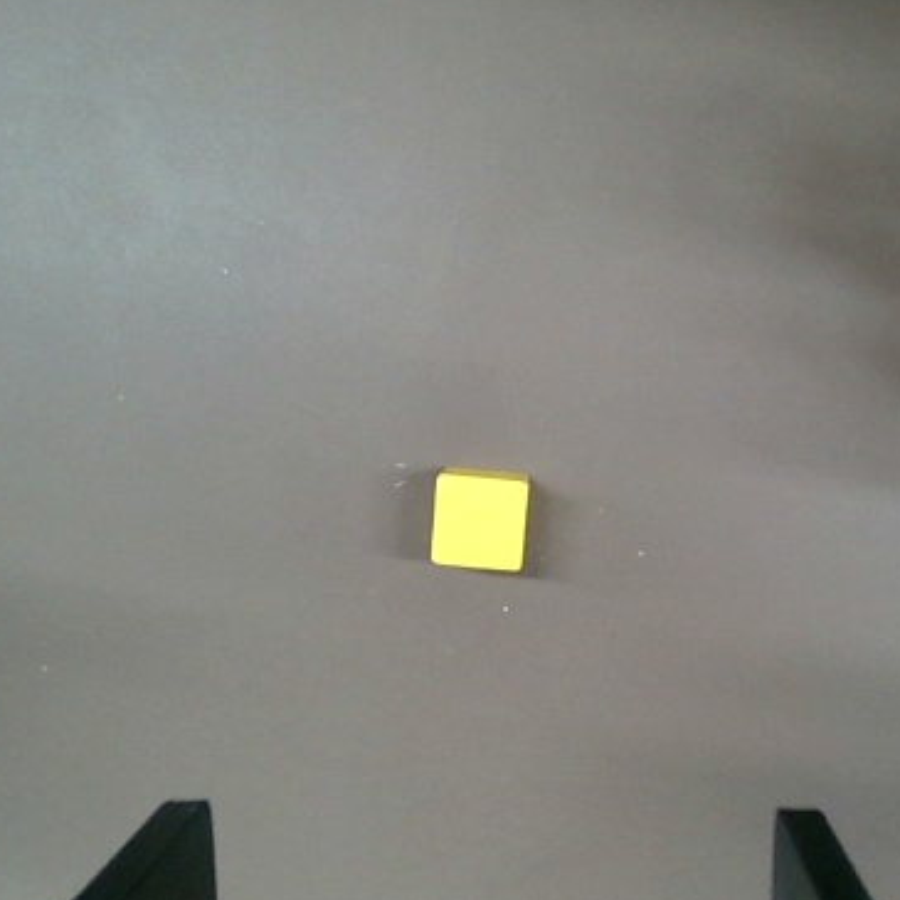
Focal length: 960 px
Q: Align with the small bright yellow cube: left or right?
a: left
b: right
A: a
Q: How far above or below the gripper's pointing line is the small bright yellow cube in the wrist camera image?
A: 0.3 inches up
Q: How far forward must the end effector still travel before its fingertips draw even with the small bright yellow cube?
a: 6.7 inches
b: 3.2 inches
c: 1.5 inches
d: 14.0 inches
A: d
